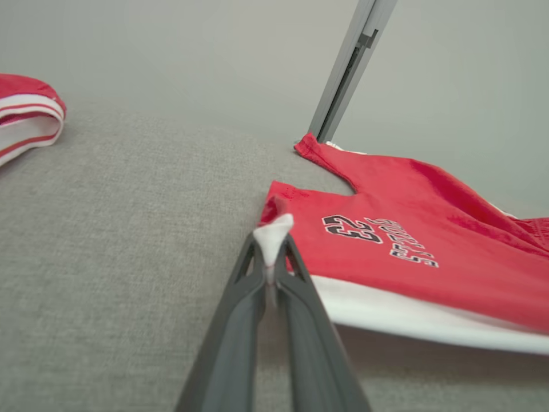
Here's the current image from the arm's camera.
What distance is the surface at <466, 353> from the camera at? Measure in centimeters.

The camera is 16.3 cm from the surface at <466, 353>.

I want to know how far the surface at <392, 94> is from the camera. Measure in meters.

Its depth is about 0.653 m.

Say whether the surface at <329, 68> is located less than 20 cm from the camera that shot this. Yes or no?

no

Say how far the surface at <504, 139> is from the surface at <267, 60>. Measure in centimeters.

Straight line: 67.0 cm.

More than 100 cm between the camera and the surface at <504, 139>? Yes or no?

no

